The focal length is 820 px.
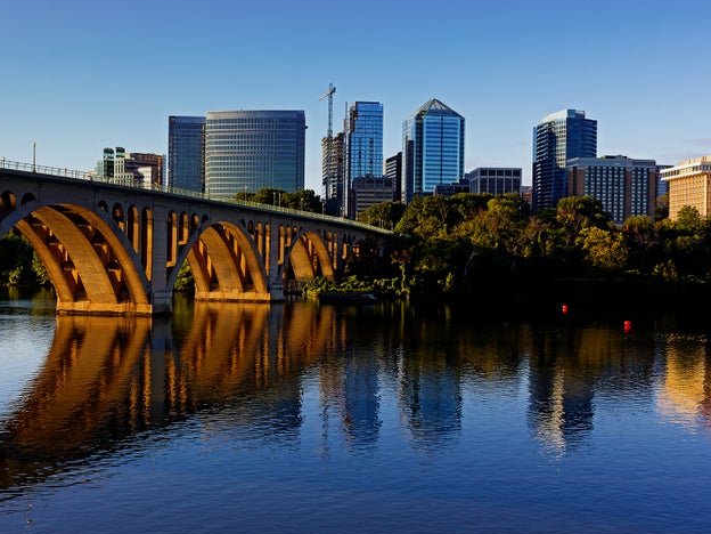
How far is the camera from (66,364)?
173ft

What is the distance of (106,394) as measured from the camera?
142ft

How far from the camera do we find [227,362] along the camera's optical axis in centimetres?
5598

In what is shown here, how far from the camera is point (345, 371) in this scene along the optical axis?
53.4m

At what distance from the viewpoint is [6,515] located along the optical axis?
81.4ft

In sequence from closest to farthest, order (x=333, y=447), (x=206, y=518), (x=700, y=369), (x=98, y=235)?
(x=206, y=518), (x=333, y=447), (x=700, y=369), (x=98, y=235)

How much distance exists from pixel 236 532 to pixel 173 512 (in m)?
2.58

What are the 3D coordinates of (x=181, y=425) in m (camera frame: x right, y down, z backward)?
(-7.76, 7.05, -36.71)

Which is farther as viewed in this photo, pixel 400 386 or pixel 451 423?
pixel 400 386

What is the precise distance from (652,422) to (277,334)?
40.4 metres

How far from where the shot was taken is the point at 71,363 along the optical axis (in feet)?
175

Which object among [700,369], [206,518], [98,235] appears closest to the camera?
[206,518]

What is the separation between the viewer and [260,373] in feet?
169

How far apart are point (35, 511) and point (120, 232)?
2100 inches

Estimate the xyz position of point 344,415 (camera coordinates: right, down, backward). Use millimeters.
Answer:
(-523, 7163, -39694)

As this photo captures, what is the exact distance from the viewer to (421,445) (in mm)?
34230

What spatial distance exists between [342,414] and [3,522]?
60.6ft

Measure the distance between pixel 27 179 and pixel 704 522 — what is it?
2123 inches

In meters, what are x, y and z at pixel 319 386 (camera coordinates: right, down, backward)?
(-2.08, 6.89, -47.65)

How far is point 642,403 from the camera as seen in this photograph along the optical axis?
44308 millimetres

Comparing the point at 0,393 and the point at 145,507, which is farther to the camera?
the point at 0,393

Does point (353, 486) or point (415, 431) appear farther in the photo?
point (415, 431)

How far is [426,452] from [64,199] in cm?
4575
